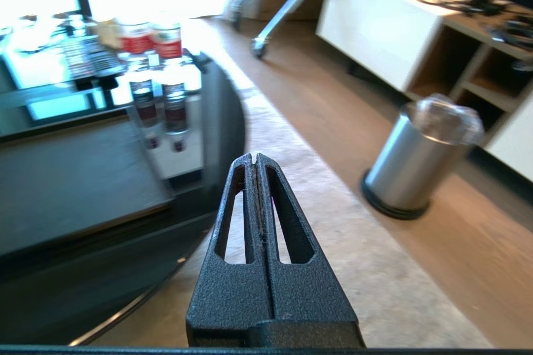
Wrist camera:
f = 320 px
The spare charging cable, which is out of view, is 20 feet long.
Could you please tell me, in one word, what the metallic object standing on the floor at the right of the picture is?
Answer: Bin
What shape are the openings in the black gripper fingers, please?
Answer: Long, narrow and tapered
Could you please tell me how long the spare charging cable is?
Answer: The spare charging cable is 20 feet long.
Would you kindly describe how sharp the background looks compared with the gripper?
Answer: Blurrier than the gripper
Is the trash bin at (418, 158) more than 20 inches in width?
Answer: no
